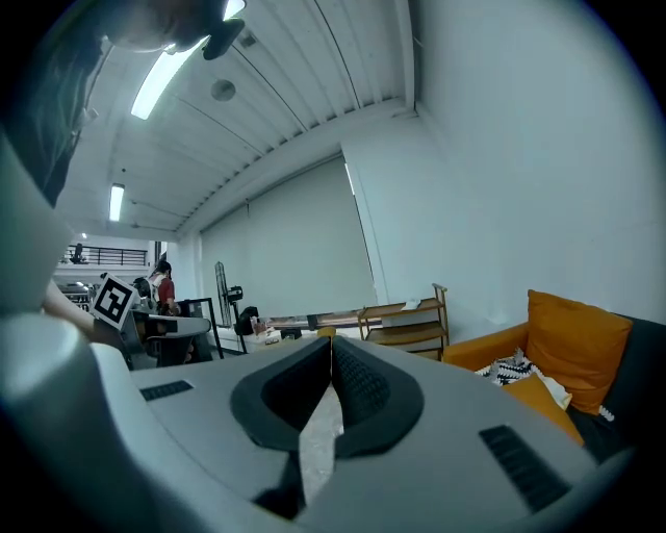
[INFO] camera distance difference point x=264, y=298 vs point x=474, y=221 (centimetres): 112
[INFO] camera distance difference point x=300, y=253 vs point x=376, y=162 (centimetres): 53
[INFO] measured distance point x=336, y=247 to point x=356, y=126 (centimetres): 147
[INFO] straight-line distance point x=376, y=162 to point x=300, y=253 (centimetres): 137
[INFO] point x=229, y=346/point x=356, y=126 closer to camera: point x=356, y=126
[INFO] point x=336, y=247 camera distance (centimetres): 180
